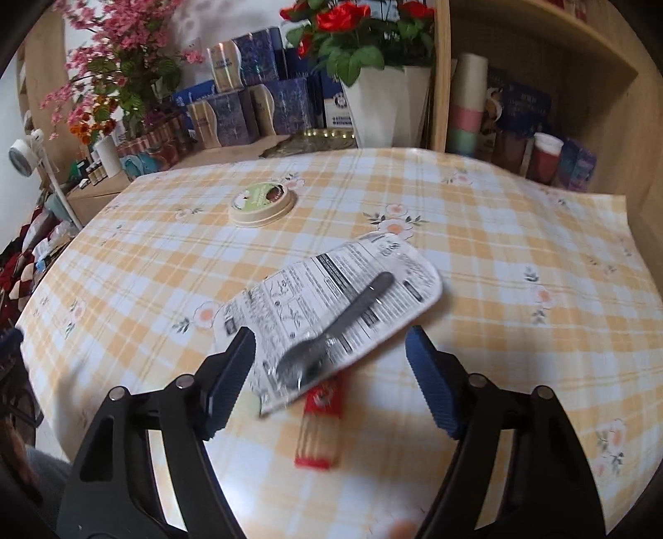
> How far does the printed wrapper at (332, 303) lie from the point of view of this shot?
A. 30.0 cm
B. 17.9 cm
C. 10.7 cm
B
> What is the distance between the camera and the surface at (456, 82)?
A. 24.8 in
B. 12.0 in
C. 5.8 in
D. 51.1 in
B
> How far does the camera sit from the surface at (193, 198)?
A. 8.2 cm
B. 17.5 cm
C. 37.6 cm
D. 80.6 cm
C
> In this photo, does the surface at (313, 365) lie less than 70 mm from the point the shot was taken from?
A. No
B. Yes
A
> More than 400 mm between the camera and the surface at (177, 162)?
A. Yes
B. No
A
